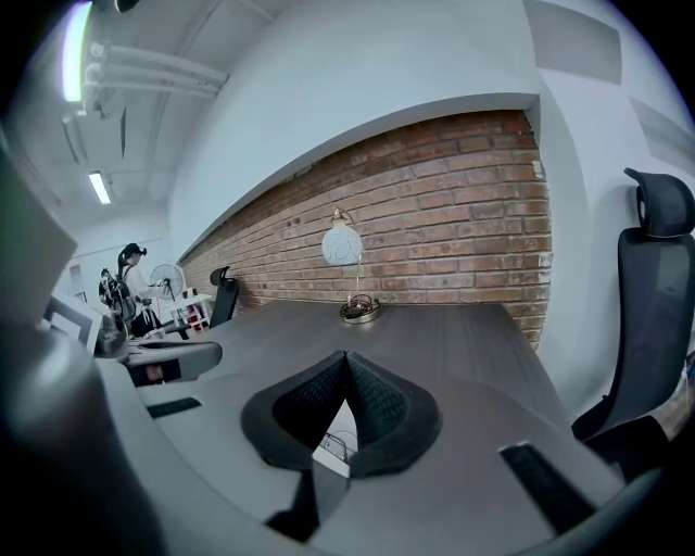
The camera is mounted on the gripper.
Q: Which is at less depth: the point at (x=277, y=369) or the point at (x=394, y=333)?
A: The point at (x=277, y=369).
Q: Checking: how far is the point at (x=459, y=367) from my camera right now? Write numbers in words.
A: Twenty-eight centimetres.
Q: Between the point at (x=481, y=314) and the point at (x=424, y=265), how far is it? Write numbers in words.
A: Twenty-seven centimetres.
